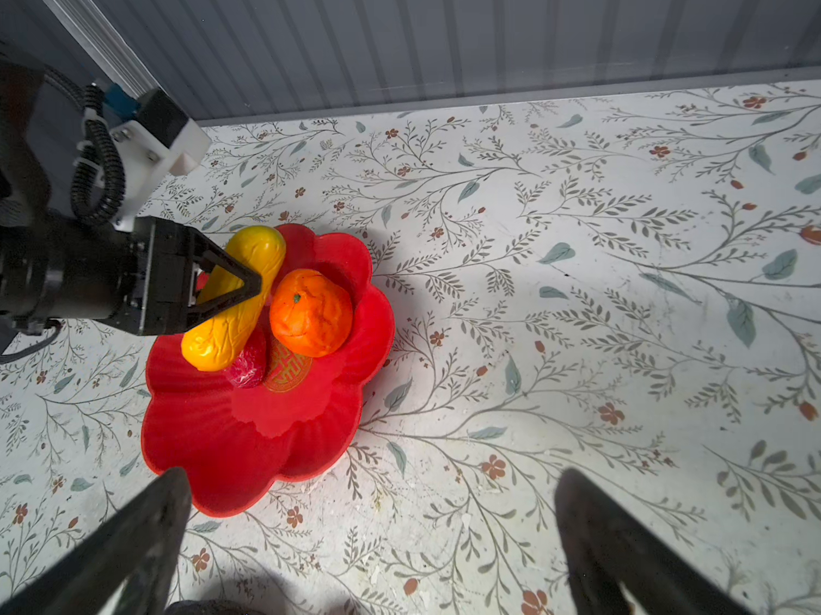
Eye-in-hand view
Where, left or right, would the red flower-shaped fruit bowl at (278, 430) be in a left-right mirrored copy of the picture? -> Right
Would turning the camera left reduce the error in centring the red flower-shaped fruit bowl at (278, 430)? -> Yes
